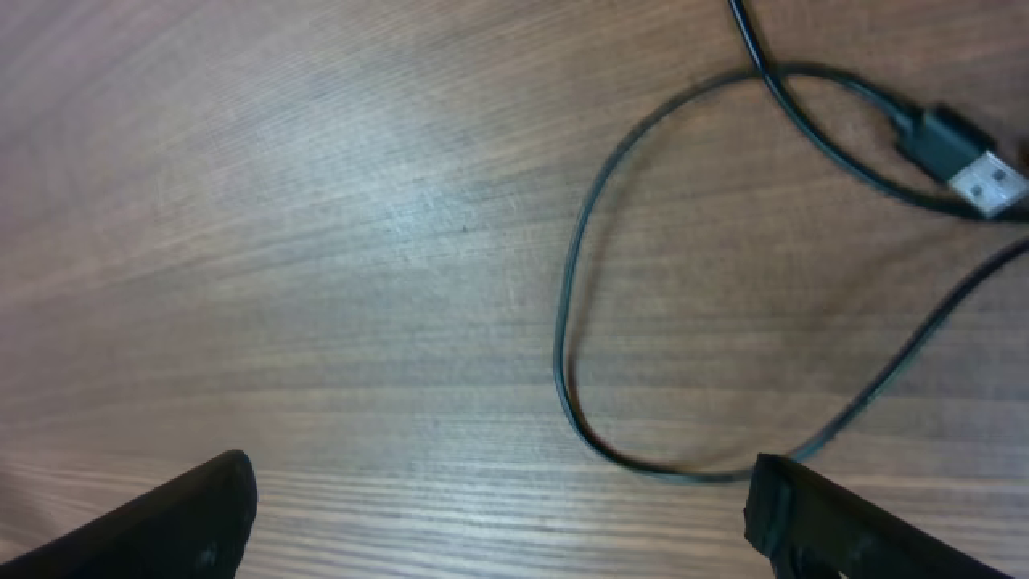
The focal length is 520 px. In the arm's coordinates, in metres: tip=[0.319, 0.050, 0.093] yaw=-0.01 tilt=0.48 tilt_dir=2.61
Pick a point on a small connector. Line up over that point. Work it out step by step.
Small connector: at (944, 143)
Where the gripper would land: (628, 333)
Offset right in the image ≈ 0.080 m
Offset up in the image ≈ 0.064 m
Image right, in the arm's axes = (cos(yaw), sin(yaw)) = (cos(-0.01), sin(-0.01)) = (1.000, -0.010)
Image up, in the arm's axes = (-sin(yaw), cos(yaw)) = (0.010, 1.000)
Move = offset right × image right + offset up × image up = 0.080 × (1.000, -0.010) + 0.064 × (0.010, 1.000) = (0.081, 0.063) m
Target = tip + move = (0.319, 0.050) + (0.081, 0.063) = (0.400, 0.113) m
Distance to move = √(0.081² + 0.063²) = 0.103 m
Lined up to begin with (within 0.02 m)? 0.103 ≥ 0.02, so no
